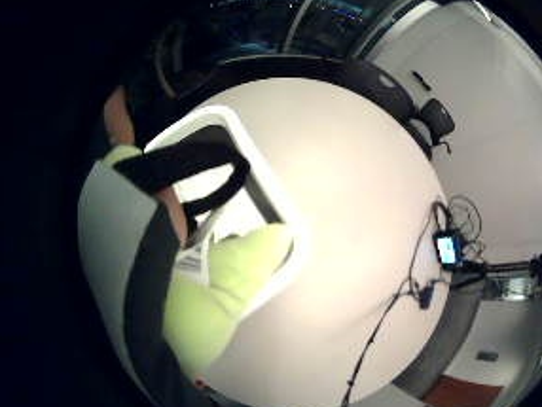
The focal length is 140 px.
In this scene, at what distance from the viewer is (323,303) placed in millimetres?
263

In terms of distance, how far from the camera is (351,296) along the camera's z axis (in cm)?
26.4

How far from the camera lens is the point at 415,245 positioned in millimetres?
275

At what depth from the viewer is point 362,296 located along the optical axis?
0.260 meters
